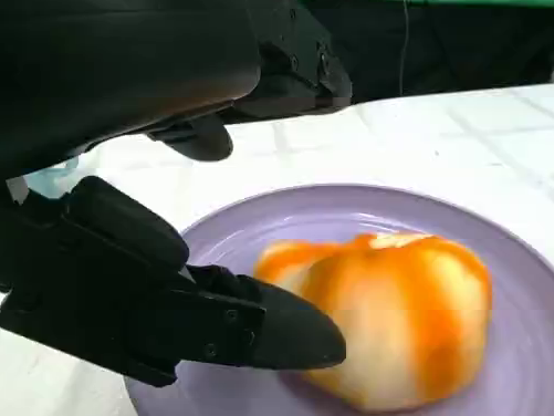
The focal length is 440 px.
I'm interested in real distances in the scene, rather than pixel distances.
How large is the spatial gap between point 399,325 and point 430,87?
0.68 meters

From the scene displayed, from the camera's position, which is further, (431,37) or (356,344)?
(431,37)

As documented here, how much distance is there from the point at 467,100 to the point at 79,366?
1.478ft

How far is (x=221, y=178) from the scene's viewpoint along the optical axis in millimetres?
363

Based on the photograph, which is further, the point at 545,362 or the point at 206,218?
the point at 206,218

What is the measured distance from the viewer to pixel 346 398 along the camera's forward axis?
0.16 meters

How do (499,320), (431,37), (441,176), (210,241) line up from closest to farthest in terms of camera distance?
(499,320), (210,241), (441,176), (431,37)

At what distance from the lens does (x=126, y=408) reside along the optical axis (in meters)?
0.18

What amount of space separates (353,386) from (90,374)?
12.4 cm

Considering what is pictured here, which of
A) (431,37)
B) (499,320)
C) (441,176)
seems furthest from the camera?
(431,37)

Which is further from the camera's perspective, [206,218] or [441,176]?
[441,176]

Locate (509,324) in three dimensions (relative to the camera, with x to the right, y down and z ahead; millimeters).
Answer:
(106, 53, 200)

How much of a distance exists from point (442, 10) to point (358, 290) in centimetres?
69.0

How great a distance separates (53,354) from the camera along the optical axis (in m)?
0.21

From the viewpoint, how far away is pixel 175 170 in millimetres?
382

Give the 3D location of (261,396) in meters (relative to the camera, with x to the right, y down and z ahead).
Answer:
(-0.007, 0.079, 0.181)

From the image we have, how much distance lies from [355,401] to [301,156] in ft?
0.84

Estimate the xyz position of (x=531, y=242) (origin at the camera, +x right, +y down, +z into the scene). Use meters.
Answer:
(0.152, 0.021, 0.261)

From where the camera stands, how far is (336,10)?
2.313 ft

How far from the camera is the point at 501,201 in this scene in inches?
11.87

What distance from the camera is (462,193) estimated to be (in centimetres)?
31.5

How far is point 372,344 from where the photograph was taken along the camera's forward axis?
0.502 ft

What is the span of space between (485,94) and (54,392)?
49.5 cm
